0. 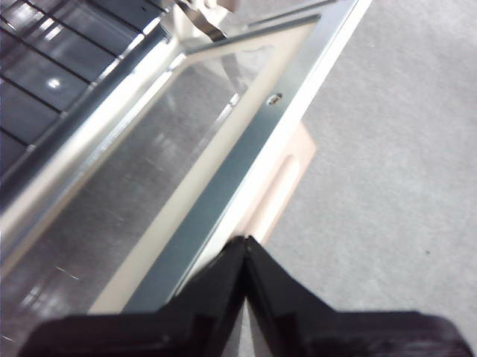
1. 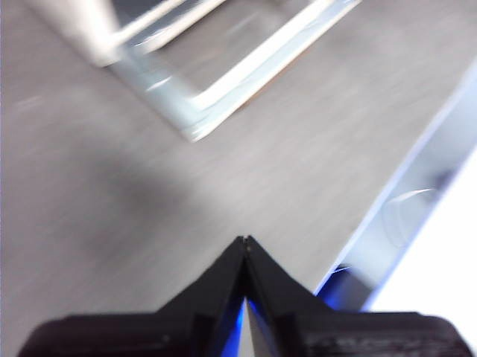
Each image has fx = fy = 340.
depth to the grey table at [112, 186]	38.8 cm
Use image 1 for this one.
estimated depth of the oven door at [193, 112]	37.5 cm
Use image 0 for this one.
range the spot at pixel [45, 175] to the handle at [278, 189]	13.9 cm
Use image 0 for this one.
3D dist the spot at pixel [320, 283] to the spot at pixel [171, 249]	18.2 cm
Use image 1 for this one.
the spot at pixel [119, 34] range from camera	39.6 cm
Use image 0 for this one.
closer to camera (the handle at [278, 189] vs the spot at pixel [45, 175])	the handle at [278, 189]
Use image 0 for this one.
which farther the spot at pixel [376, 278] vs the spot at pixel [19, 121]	the spot at pixel [376, 278]
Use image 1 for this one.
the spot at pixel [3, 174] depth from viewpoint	38.5 cm
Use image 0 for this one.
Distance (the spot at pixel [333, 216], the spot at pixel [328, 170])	4.3 cm
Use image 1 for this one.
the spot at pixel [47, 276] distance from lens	34.9 cm
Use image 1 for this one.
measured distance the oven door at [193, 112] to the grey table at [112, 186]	12.7 cm
